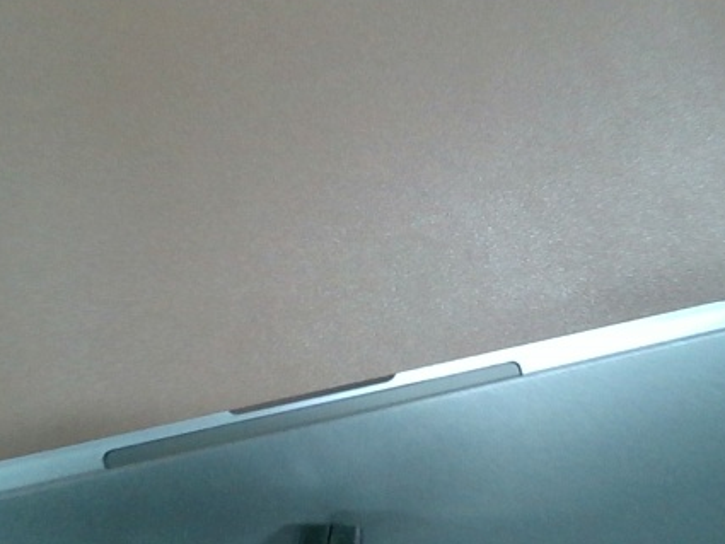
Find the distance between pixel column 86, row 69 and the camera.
225 mm
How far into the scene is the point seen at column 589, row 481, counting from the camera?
177 mm
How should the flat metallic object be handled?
Hold it gently by its edge and avoid scratching its smooth surface.
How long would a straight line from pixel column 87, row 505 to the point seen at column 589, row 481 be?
136 mm
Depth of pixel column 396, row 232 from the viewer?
223 mm
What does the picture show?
A smooth grey metallic object with a slotted, silvery edge lies against a plain brownish surface, with a small dark shape at the bottom of the frame.
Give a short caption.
Grey metallic edge against a brown surface
